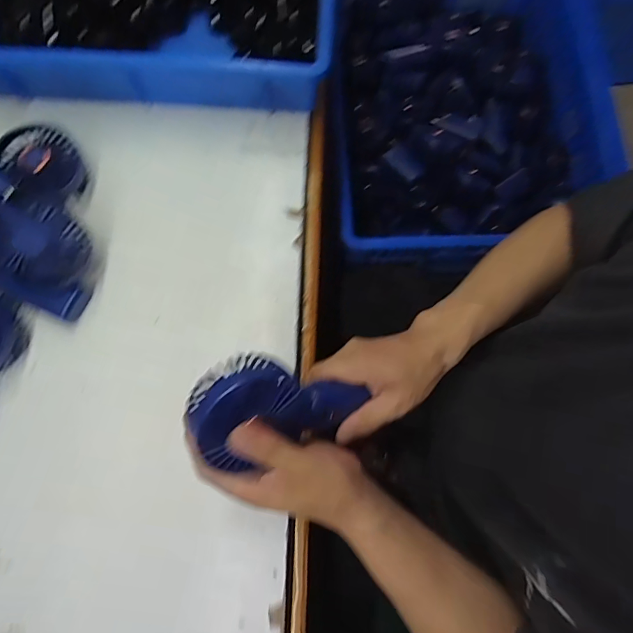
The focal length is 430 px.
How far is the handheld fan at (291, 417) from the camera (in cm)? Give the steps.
Opposite edges: (205, 463), (365, 386)
True size: about 13.4 cm
Size in the image = sqrt((365 - 205)^2 + (463 - 386)^2) = 178 px
Depth = focal length * true size / size in the image = 430 * 13.4 / 178 = 32.4 cm
